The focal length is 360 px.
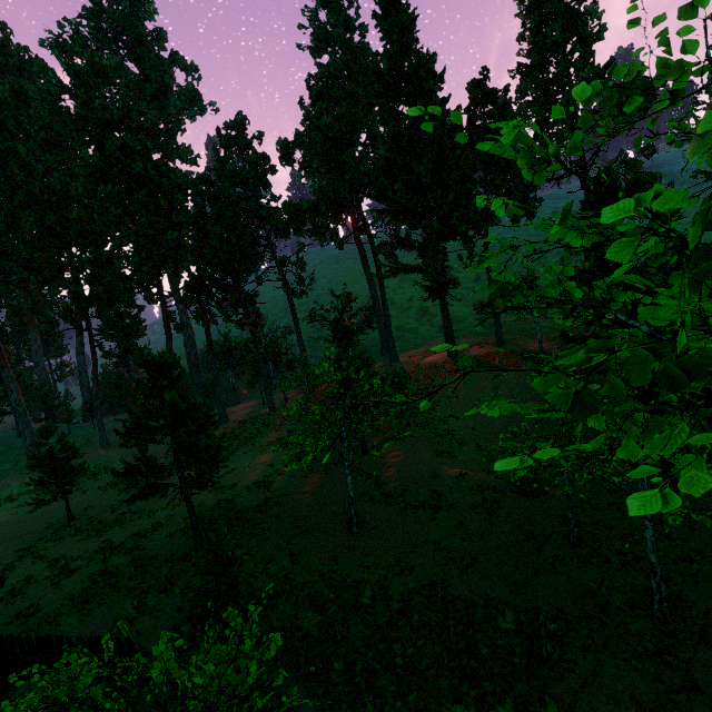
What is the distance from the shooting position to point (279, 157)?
140ft

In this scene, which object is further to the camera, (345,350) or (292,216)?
(292,216)

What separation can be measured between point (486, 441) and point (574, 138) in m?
20.5

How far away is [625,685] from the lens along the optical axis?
325 inches

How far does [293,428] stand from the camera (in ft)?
99.0

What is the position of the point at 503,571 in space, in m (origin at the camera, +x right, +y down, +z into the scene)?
(5.27, 7.69, 12.72)

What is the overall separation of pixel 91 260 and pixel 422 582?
3268 cm

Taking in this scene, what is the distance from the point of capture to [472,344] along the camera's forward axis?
37.7m

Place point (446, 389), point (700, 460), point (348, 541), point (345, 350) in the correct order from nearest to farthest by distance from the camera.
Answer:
point (700, 460) < point (348, 541) < point (345, 350) < point (446, 389)

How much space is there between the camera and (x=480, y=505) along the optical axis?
16.2 m

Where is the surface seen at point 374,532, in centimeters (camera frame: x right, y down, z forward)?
(80, 772, 1559)

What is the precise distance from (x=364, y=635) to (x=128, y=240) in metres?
33.0

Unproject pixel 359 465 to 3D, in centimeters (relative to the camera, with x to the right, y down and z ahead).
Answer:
(24, 673, 2186)

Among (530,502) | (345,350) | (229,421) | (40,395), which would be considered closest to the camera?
(530,502)

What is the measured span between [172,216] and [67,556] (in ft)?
83.3

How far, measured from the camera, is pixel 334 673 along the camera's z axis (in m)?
9.40

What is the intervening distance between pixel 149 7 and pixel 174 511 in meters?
65.9

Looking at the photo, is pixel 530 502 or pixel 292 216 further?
pixel 292 216

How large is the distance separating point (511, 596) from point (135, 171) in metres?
37.3

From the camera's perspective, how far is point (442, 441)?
75.5ft

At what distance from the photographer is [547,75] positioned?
3020 centimetres

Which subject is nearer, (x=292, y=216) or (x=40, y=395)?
(x=292, y=216)

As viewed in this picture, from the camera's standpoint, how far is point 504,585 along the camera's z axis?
11.9 metres
